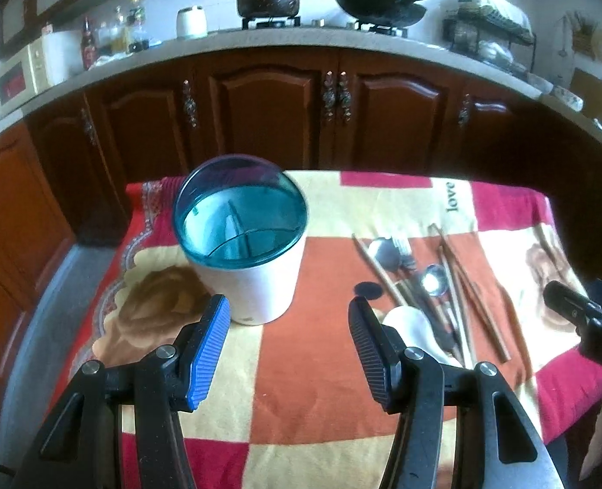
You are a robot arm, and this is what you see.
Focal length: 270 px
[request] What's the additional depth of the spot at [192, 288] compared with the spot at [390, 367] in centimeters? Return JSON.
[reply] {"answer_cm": 23.7}
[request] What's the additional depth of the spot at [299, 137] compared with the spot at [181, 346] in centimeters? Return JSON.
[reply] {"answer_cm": 65.9}
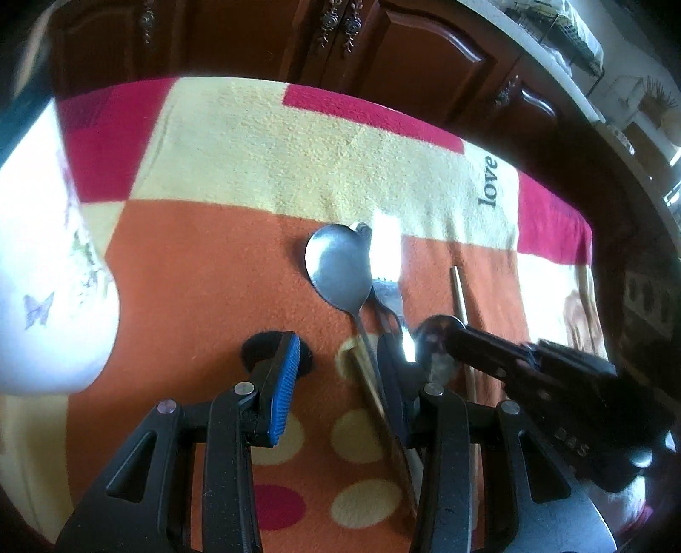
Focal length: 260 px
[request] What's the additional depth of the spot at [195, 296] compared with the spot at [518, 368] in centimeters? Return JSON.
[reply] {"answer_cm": 2.2}
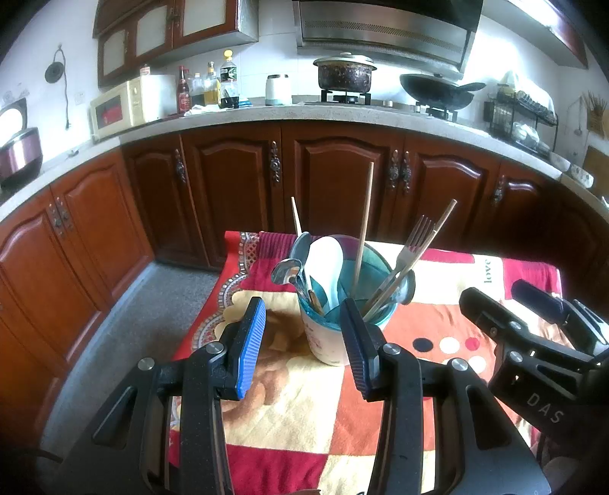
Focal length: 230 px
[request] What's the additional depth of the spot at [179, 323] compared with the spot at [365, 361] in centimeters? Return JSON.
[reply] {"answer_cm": 85.3}
